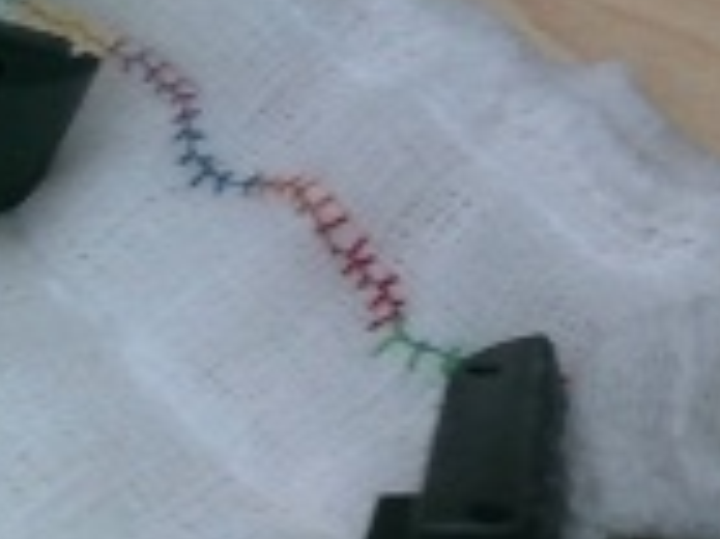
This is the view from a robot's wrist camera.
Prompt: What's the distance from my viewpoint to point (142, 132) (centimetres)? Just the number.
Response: 11.6

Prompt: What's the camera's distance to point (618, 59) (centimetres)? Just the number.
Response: 13.4

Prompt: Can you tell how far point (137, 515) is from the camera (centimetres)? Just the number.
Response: 9.5

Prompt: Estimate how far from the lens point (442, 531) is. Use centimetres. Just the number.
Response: 6.7

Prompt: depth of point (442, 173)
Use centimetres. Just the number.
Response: 10.3

